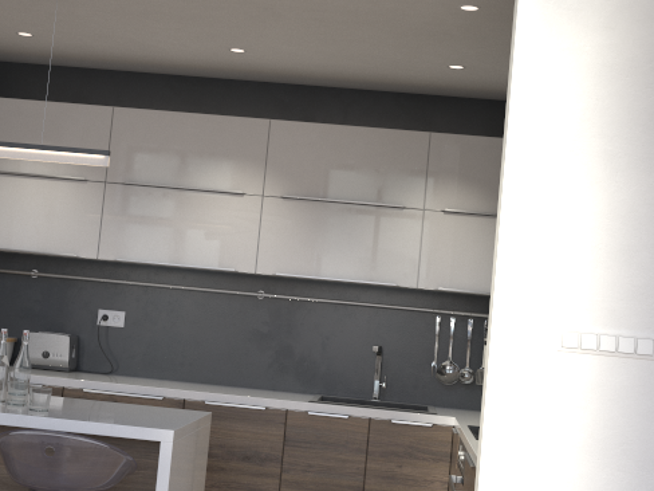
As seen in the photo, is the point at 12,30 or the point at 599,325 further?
the point at 12,30

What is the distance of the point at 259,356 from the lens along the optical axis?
6341 millimetres

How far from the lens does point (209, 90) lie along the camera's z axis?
254 inches

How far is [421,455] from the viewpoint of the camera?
5662 millimetres

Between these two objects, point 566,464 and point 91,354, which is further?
point 91,354

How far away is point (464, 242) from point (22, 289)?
7.89 ft

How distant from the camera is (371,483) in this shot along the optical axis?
18.6ft

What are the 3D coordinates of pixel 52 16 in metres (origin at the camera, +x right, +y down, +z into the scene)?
(-1.24, -1.03, 5.35)

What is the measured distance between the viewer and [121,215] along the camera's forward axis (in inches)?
241

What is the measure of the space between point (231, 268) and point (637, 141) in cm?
267

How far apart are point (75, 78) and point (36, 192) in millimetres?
744

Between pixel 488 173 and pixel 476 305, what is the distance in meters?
0.73

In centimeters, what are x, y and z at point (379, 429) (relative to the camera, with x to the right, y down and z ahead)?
(25, 88, 568)

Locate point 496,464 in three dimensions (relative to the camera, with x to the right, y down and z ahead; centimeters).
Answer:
(55, 71, 387)

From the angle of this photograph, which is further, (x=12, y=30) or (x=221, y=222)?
(x=221, y=222)

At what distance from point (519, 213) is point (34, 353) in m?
3.25

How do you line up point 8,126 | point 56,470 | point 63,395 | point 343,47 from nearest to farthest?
point 56,470 → point 343,47 → point 63,395 → point 8,126

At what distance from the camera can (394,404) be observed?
614 cm

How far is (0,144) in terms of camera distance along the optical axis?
4443 millimetres

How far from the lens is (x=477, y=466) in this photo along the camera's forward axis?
3.96m

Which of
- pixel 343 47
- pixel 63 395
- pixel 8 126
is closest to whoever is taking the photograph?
pixel 343 47

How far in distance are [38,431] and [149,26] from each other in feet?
7.49

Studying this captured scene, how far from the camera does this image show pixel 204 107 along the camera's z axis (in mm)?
6443
